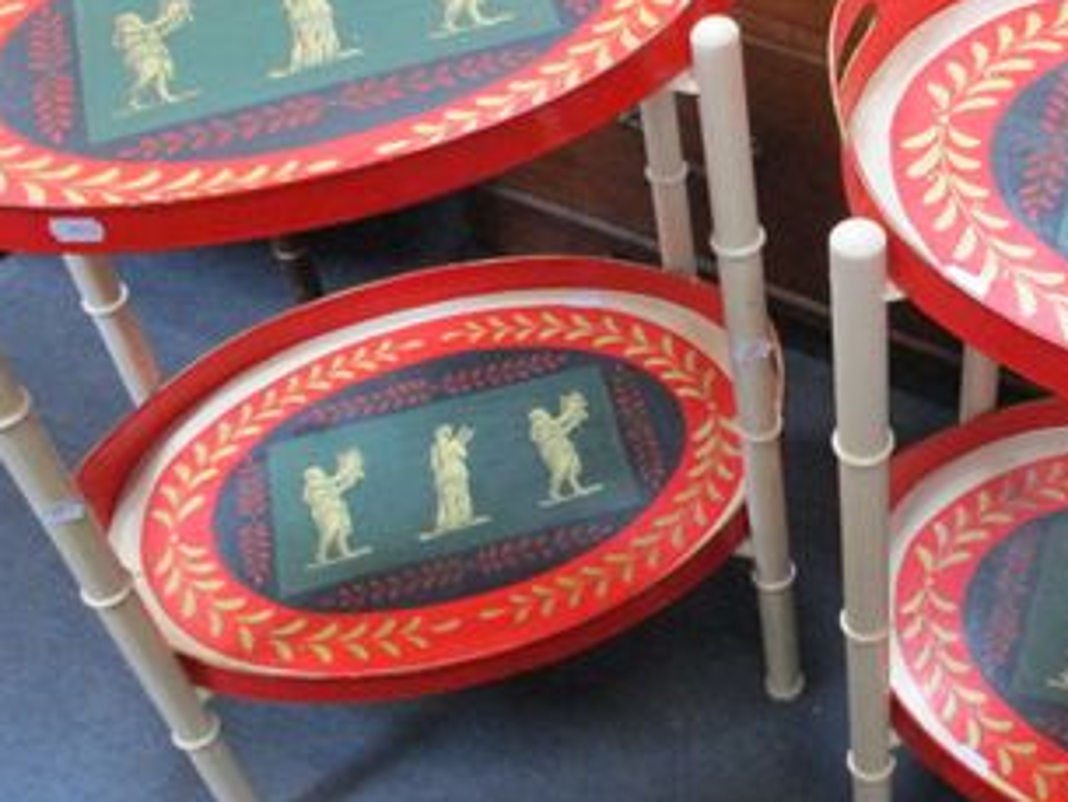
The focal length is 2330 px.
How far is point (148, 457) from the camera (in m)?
1.68
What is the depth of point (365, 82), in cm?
135.3
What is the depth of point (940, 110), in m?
1.30
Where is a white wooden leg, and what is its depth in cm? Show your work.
Pixel: (751, 334)
Endpoints: (716, 19), (793, 698)
Size in pixels = √((793 − 716)² + (698 − 19)²) = 683 px
True size ≈ 41.5 cm
Distance from the camera = focal length × true size / size in pixels = 2330 × 41.5 / 683 = 141.6 cm
